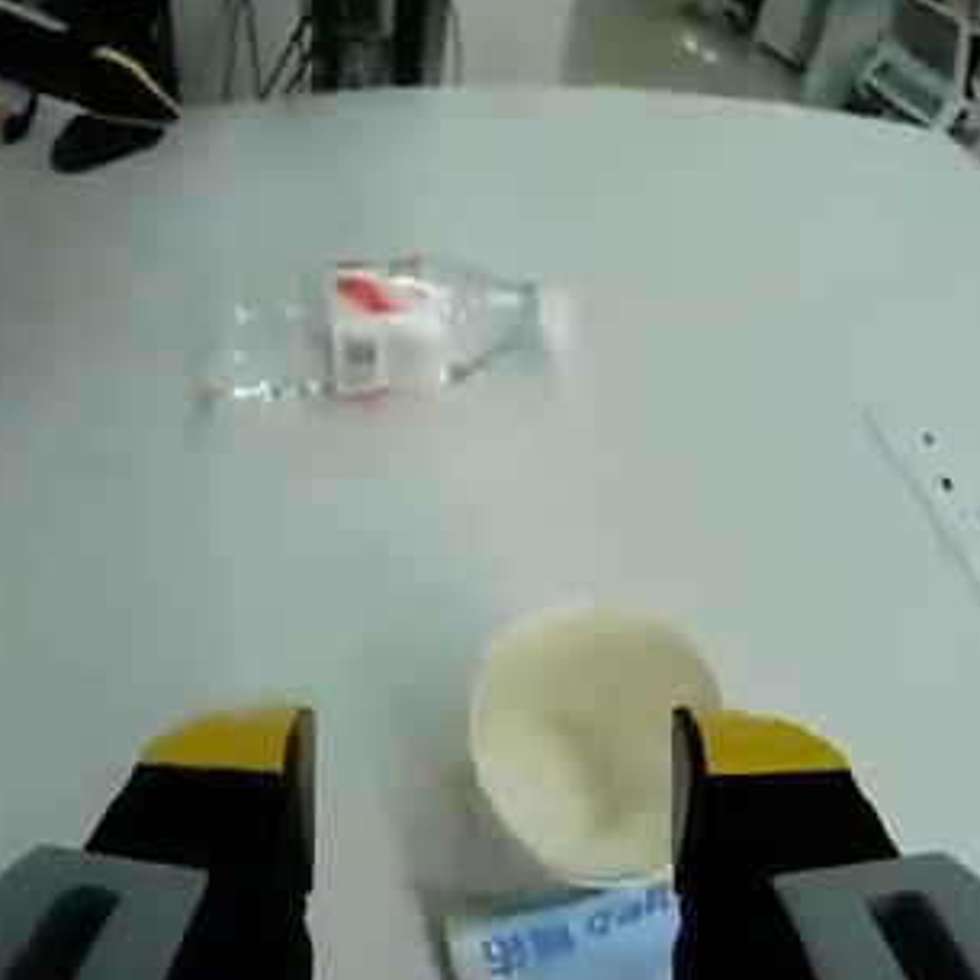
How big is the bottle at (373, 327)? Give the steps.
Real size ≈ 15.6 cm
Edge pixels: (216, 339), (549, 315)
Size in the image = √((549 − 216)² + (339 − 315)²) = 334 px
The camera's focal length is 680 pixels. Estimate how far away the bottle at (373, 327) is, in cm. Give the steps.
Depth = focal length × real size / size in the image = 680 × 15.6 / 334 = 31.8 cm
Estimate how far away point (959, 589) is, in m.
0.270
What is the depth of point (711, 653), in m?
0.246
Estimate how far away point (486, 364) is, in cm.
34.5
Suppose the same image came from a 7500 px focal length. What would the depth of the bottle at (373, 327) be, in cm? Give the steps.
Depth = focal length × real size / size in the image = 7500 × 15.6 / 334 = 350.3 cm
